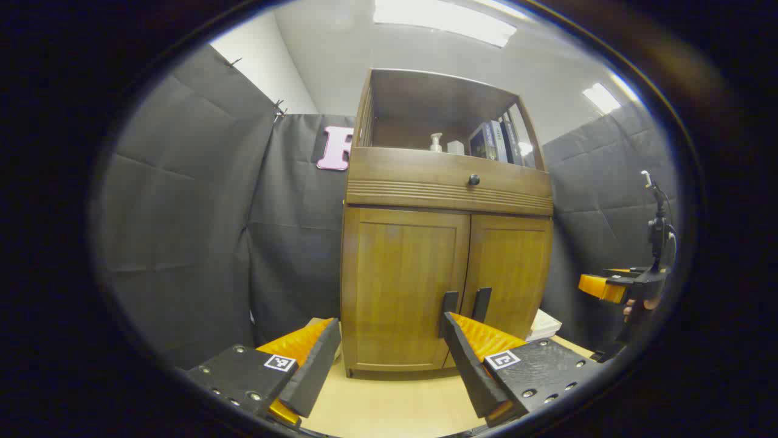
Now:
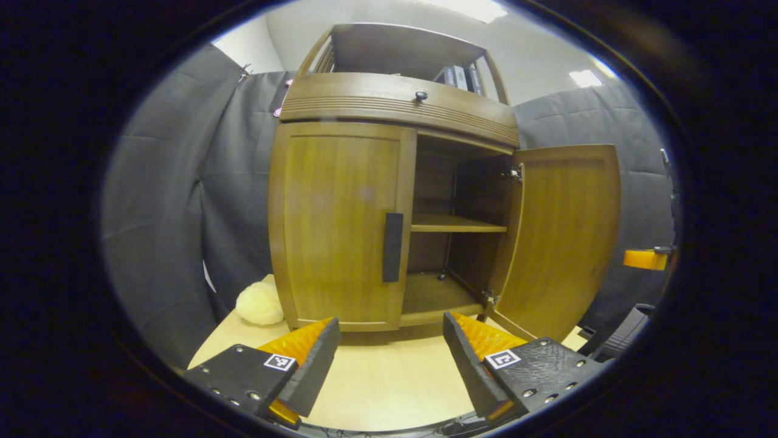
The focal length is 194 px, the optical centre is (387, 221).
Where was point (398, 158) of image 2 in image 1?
[454, 242]
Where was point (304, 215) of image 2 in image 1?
[375, 290]
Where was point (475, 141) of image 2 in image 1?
[515, 218]
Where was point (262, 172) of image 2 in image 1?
[312, 229]
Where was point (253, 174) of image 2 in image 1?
[303, 229]
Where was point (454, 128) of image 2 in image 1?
[499, 209]
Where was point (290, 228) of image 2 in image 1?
[361, 299]
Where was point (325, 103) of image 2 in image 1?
[388, 189]
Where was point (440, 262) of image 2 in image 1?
hidden
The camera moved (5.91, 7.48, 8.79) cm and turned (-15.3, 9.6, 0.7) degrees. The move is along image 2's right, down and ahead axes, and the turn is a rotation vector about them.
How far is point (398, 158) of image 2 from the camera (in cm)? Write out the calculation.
In image 1: (454, 242)
Lens distortion: too large to triangulate
Estimated depth ≈ 35.4 cm
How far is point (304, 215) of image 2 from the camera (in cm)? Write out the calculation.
In image 1: (375, 290)
Lens distortion: too large to triangulate
Estimated depth ≈ 34.3 cm
